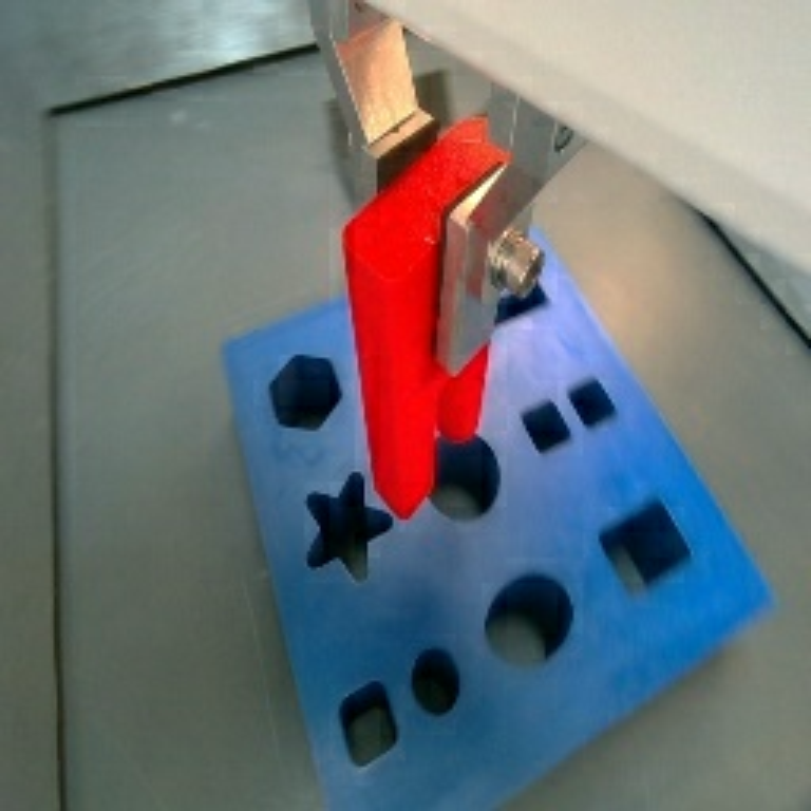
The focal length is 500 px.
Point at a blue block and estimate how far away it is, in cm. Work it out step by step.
Location: (559, 578)
Edge pixels: (278, 597), (688, 465)
Apparent size = sqrt((688 - 278)**2 + (597 - 465)**2) = 431 px
True size ~ 22.9 cm
Distance from the camera = focal length * true size / apparent size = 500 * 22.9 / 431 = 26.6 cm
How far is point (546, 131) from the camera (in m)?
0.09
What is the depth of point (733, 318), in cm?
39.2
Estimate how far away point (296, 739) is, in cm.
26.0
